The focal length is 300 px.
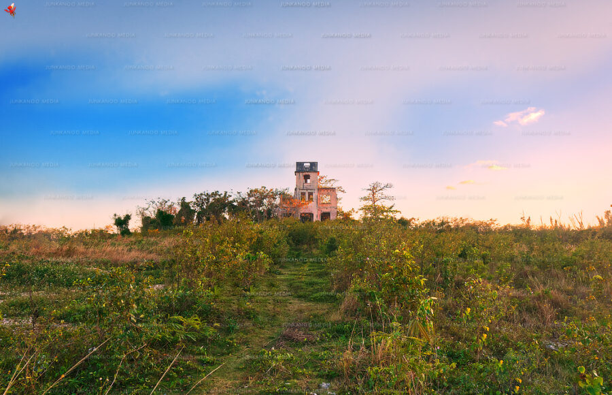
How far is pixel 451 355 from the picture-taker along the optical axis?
471 cm

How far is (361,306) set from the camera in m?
6.50

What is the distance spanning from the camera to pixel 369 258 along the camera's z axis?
6.69 m

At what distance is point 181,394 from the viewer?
148 inches

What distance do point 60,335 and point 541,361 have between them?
680 cm

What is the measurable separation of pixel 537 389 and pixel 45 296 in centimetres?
996

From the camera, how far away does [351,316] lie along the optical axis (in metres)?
6.41

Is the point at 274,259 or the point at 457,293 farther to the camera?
the point at 274,259

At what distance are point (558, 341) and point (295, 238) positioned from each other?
1737cm

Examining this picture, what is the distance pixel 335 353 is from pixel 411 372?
4.86 feet

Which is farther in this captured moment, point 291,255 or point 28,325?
point 291,255

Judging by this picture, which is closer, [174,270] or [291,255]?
[174,270]

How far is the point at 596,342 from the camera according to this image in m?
4.19

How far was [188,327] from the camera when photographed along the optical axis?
5.33 meters

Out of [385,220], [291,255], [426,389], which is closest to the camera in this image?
[426,389]

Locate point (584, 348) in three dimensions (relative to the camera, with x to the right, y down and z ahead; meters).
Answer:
(3.88, 2.10, 4.25)

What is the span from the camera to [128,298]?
427 cm

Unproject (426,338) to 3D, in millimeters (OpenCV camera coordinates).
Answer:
(1598, 1859, 4031)

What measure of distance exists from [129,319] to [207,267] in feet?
9.26

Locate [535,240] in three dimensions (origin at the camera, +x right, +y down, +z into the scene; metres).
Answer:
(10.36, 1.95, 13.74)

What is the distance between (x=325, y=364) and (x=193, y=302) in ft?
10.2

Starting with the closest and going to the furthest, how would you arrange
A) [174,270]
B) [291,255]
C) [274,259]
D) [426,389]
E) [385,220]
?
[426,389] < [174,270] < [385,220] < [274,259] < [291,255]

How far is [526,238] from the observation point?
47.4 feet
